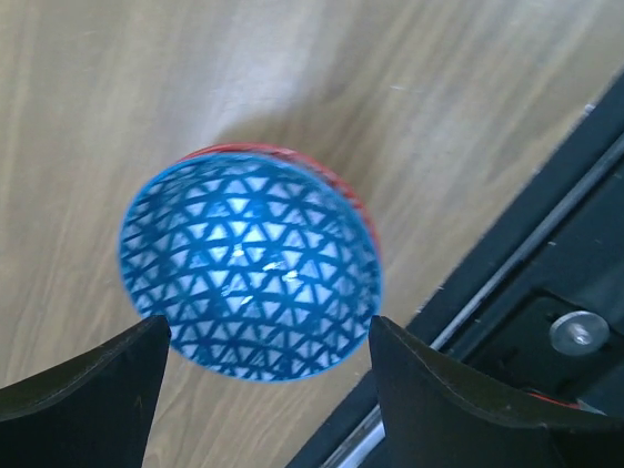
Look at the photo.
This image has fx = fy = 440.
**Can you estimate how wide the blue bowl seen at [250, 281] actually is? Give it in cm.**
11.5

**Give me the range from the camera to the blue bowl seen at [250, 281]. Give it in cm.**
24.2

